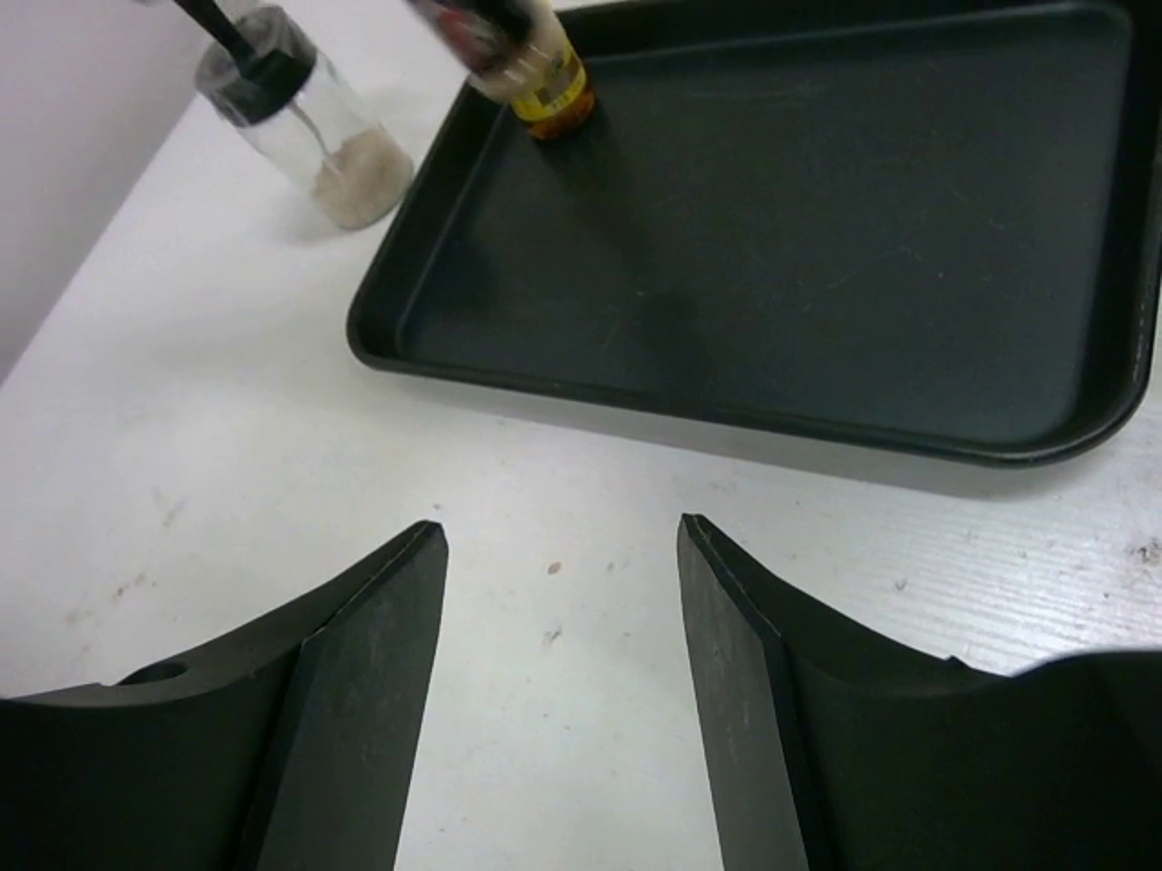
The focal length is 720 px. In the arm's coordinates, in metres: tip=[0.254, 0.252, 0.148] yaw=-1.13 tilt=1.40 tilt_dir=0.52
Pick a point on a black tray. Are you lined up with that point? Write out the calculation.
Black tray: pixel (845, 222)
Where the gripper would land, going straight down: (721, 658)
Error right in the picture: about 0.073 m
Error up in the picture: about 0.172 m
Picture right, in the arm's axes = (cos(yaw), sin(yaw)) = (cos(-1.13), sin(-1.13)) = (0.427, -0.904)
Picture up, in the arm's axes = (-sin(yaw), cos(yaw)) = (0.904, 0.427)
Move = error right * picture right + error up * picture up = 0.073 * (0.427, -0.904) + 0.172 * (0.904, 0.427) = (0.187, 0.007) m
Goal = tip + move = (0.254, 0.252) + (0.187, 0.007) = (0.441, 0.259) m
Length of the move = sqrt(0.187^2 + 0.007^2) = 0.187 m
Lined up (within 0.02 m)? 0.187 >= 0.02, so no
